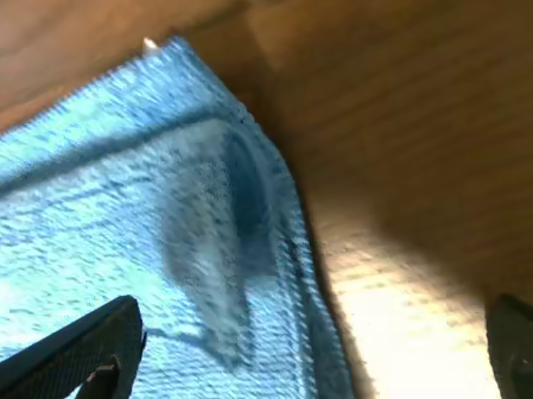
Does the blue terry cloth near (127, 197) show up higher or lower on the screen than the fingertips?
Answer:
In the camera image, the blue terry cloth near (127, 197) appears higher than the fingertips.
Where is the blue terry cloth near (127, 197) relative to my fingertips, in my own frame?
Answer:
Move the gripper 5.9 centimetres to the left, 1.6 centimetres up and 3.8 centimetres forward.
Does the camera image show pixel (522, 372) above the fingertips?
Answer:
No.
